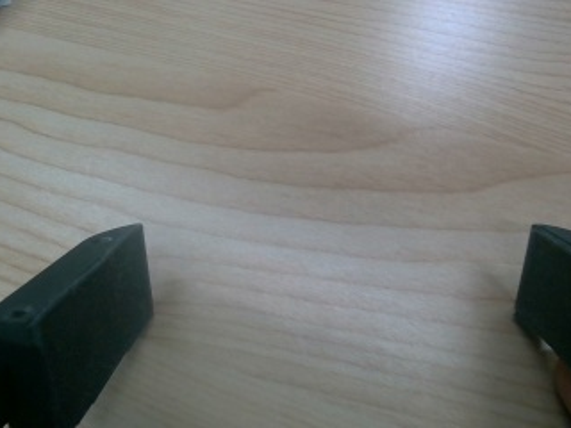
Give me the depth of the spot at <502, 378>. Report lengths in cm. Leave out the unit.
8.7
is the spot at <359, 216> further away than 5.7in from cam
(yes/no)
No.
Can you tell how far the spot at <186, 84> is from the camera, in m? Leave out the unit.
0.133
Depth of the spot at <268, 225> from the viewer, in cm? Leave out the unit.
10.7
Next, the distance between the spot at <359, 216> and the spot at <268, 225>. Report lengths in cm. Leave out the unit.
2.5
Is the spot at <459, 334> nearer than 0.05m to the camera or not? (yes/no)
No.
